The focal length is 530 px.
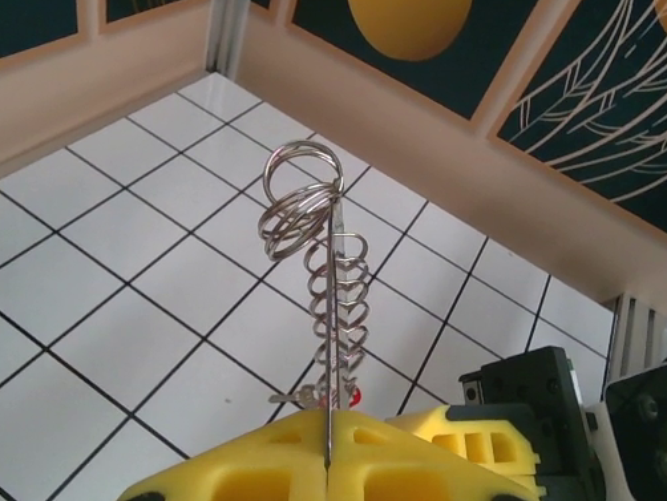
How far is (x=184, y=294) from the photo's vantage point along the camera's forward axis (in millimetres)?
547

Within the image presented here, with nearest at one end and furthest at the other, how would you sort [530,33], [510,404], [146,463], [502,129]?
[510,404] → [146,463] → [530,33] → [502,129]

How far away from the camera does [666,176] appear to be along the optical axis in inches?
26.07

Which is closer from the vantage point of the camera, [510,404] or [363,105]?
[510,404]

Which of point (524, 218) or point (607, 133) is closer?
point (607, 133)

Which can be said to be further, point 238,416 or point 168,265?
point 168,265

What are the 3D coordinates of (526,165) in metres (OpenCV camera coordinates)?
(0.271, -0.119, 0.741)

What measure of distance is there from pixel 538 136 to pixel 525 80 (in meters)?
0.078

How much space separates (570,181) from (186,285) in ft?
1.725

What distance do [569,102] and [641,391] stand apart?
57.9cm

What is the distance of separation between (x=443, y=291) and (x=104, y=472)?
42.4cm

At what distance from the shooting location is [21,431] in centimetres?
41.5

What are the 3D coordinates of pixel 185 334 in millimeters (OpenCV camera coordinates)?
(-147, 83, 517)

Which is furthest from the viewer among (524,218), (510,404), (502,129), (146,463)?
(524,218)

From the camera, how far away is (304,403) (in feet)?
1.654

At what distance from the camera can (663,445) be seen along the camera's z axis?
0.568 feet

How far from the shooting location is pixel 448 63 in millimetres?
719

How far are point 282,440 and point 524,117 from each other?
714 mm

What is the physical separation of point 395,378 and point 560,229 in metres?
0.374

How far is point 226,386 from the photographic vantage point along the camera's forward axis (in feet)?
1.622

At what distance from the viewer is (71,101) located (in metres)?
0.652

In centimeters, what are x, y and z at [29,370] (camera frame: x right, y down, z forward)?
(-26.4, 10.4, 44.8)

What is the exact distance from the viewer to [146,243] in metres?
0.573
